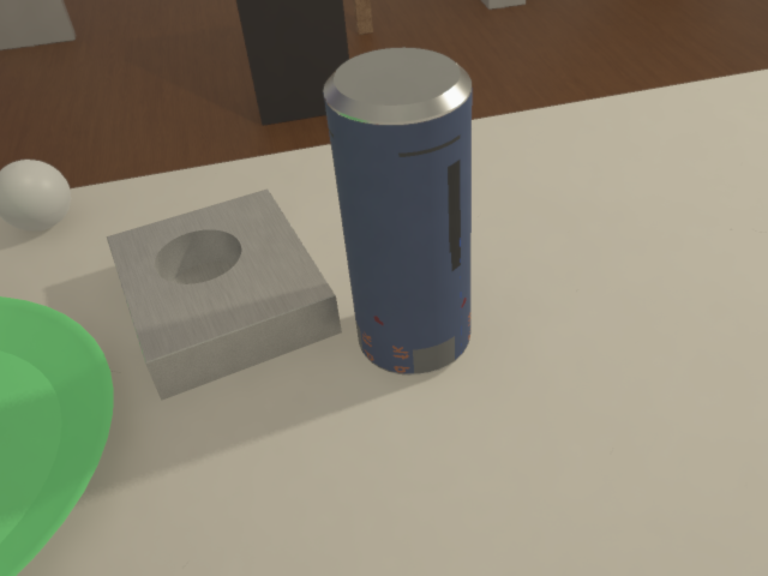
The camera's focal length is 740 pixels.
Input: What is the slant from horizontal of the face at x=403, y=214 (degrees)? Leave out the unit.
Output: 90
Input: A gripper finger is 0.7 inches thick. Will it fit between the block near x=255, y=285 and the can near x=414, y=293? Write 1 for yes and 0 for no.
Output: 0
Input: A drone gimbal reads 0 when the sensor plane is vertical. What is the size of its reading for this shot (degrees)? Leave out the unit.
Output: 42
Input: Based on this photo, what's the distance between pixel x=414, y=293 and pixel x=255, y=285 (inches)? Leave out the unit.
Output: 3.6
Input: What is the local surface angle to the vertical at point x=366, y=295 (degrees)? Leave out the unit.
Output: 0
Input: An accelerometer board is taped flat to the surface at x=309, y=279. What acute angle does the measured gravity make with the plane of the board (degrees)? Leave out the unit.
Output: 90
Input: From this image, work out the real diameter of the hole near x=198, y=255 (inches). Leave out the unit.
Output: 1.7
